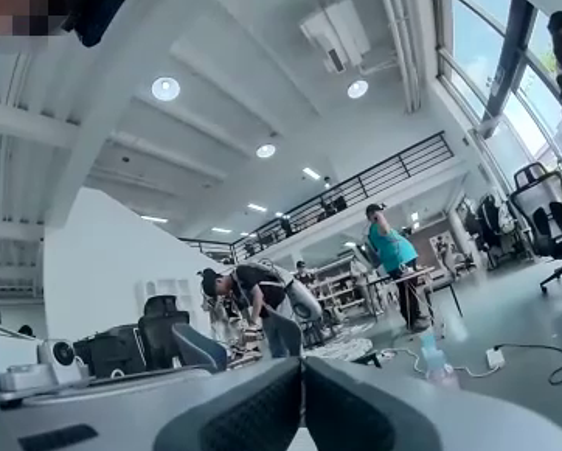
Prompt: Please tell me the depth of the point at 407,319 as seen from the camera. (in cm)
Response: ~222.0cm

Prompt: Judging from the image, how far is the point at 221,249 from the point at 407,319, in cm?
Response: ~658.1cm

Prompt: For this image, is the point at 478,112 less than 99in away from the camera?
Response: No

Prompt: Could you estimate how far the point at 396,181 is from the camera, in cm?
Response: ~543.8cm

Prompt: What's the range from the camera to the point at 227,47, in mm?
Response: ~4247mm

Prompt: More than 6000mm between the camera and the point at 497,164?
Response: No

